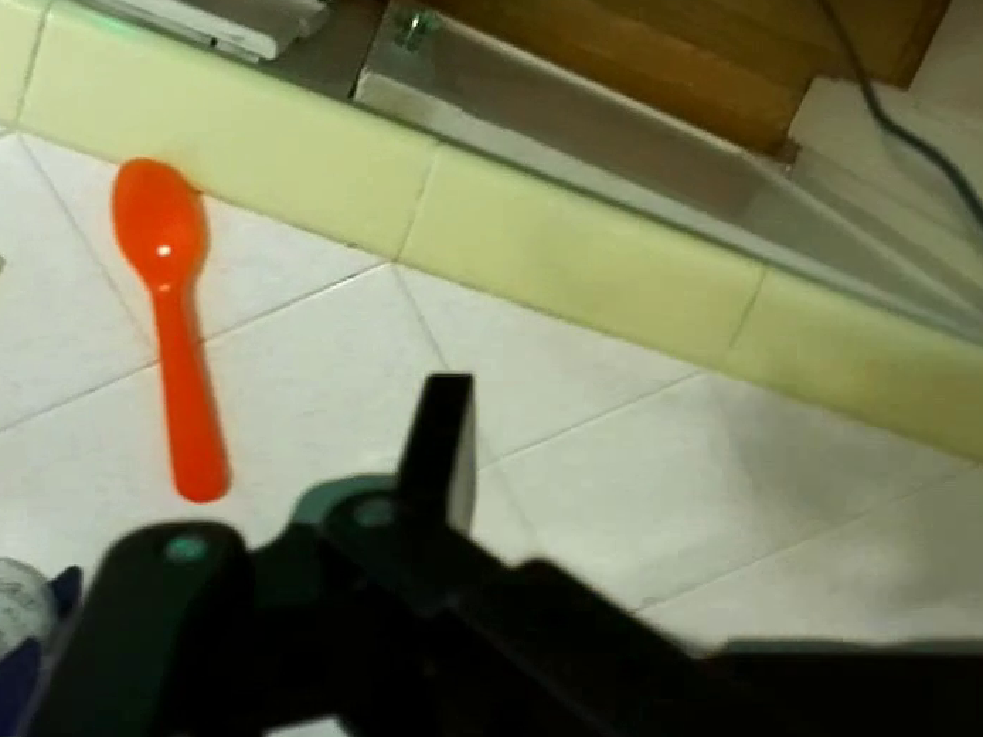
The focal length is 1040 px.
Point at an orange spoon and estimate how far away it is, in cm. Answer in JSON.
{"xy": [160, 233], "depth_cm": 41.5}
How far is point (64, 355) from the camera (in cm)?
44.1
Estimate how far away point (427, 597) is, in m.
0.098
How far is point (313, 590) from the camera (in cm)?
11.1
